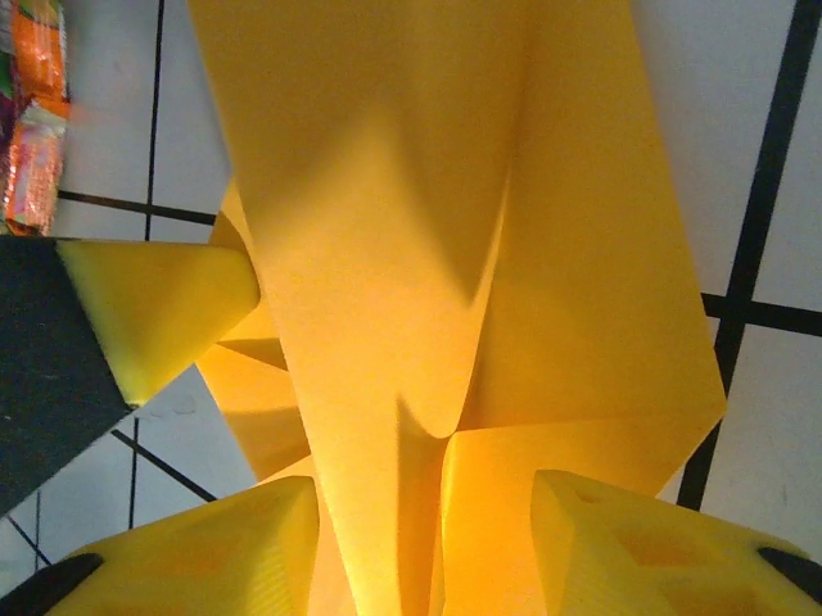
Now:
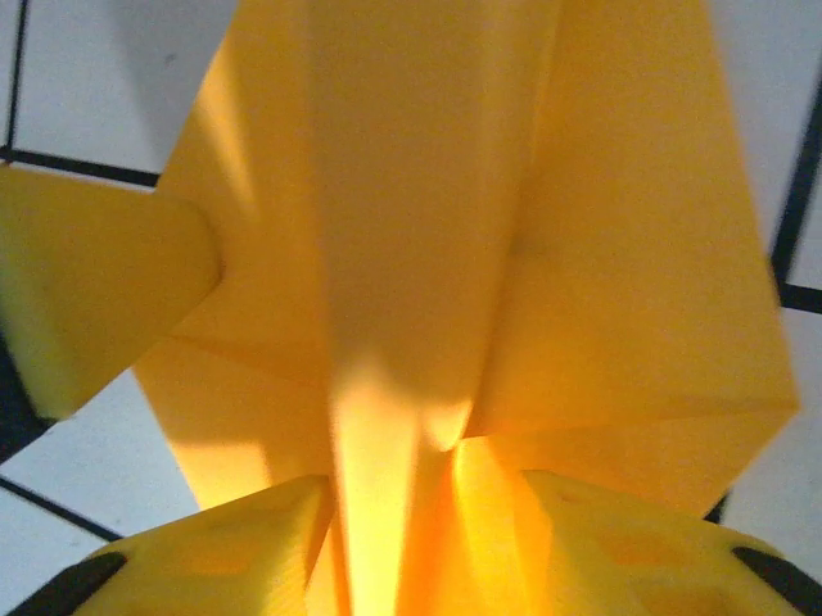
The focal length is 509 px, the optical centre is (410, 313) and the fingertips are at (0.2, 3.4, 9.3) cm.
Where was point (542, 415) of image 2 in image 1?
[523, 412]
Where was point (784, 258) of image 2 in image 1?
[746, 278]
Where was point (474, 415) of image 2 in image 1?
[465, 411]
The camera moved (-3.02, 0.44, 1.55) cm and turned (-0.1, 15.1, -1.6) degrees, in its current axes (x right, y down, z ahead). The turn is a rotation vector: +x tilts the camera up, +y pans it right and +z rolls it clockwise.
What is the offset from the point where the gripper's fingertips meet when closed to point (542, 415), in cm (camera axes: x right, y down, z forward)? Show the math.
In image 1: (523, 412)
Lens distortion: small
Without the rotation = (523, 412) rotated by (0.1, -15.1, 1.6) degrees = (384, 410)
Parallax in x = 384 - 542 = -158 px
Pixels from centre = 384 - 410 = -26 px
Depth = (focal length · move right - pixels from centre · move ahead) / parallax = (509 · (-3.02) - (-26) · 1.55) / (-158) = (-1537.18 - (-40.3)) / (-158) = -1496.88 / (-158) = 9.5 cm
Right of the camera = (x - centre x) · depth / focal length = (542 - 410) · 9.5 / 509 = 2.5 cm
Down from the camera = (y - centre y) · depth / focal length = (415 - 313) · 9.5 / 509 = 1.9 cm
Offset = (right, down, depth) - fingertips = (2.5, 1.9, 9.5) - (0.2, 3.4, 9.3) = (2.3, -1.5, 0.2) cm
Is that point where the fingertips would close? maybe
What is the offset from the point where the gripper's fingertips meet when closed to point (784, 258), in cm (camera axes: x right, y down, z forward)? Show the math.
In image 1: (746, 278)
Lens distortion: small
Without the rotation = (746, 278) rotated by (0.1, -15.1, 1.6) degrees = (579, 288)
Parallax in x = 579 - 784 = -205 px
Pixels from centre = 579 - 410 = 169 px
Depth = (focal length · move right - pixels from centre · move ahead) / parallax = (509 · (-3.02) - 169 · 1.55) / (-205) = (-1537.18 - 261.95) / (-205) = -1799.13 / (-205) = 8.8 cm
Right of the camera = (x - centre x) · depth / focal length = (784 - 410) · 8.8 / 509 = 6.5 cm
Down from the camera = (y - centre y) · depth / focal length = (258 - 313) · 8.8 / 509 = -1.0 cm
Offset = (right, down, depth) - fingertips = (6.5, -1.0, 8.8) - (0.2, 3.4, 9.3) = (6.3, -4.4, -0.5) cm
Is that point where the fingertips would close? no
